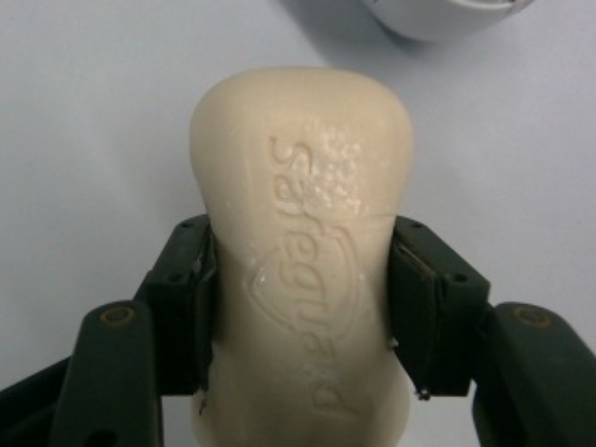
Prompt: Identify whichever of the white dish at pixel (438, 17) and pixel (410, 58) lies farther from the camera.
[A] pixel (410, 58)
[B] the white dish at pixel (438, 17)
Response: A

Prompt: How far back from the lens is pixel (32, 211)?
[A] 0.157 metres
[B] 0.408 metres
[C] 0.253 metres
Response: A

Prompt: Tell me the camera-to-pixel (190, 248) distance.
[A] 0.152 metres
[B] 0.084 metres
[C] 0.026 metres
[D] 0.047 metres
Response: B

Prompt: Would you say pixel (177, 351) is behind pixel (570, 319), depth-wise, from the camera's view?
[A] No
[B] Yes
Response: A

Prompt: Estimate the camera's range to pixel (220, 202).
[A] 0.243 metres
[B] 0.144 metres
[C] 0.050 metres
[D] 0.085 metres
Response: D

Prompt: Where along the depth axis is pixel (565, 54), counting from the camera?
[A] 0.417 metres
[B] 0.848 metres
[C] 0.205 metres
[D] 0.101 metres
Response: C

